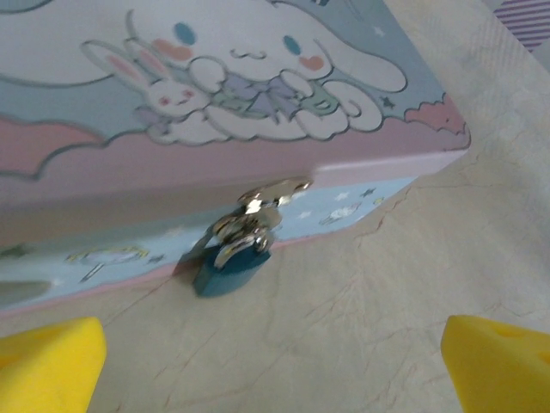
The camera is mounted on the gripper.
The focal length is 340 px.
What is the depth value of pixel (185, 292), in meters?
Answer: Pixel (185, 292) is at a depth of 0.132 m.
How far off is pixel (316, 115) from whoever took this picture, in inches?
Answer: Pixel (316, 115) has a depth from the camera of 3.8 in.
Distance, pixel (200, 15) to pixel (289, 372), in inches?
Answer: The vector from pixel (200, 15) to pixel (289, 372) has a length of 5.1 in.
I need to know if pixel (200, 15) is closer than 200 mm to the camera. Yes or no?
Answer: yes
